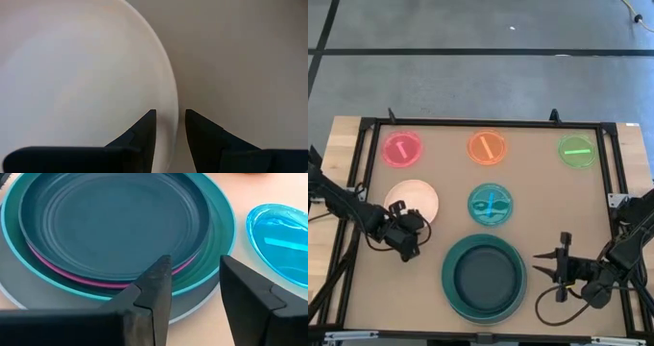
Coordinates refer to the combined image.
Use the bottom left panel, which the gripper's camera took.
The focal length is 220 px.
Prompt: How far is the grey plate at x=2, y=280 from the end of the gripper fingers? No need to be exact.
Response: 18 centimetres

